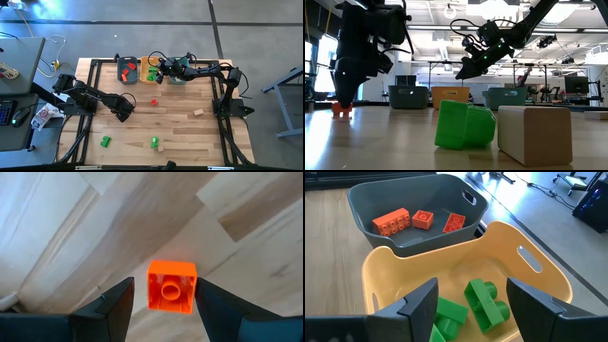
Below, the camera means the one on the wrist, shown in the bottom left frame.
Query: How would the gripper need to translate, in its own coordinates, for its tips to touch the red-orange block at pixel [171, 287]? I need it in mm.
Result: Right: 4mm, then down: 2mm, then forward: 1mm.
